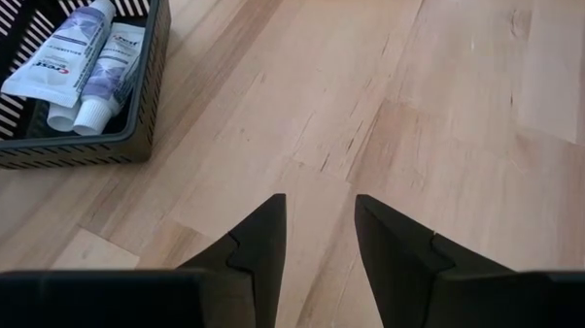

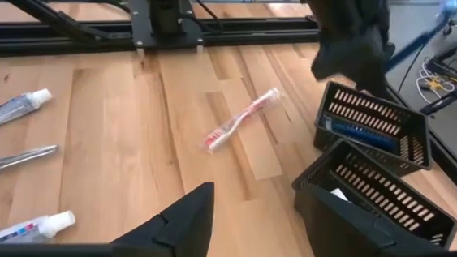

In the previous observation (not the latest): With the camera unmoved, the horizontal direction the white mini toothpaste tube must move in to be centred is right.
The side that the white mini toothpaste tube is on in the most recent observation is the left.
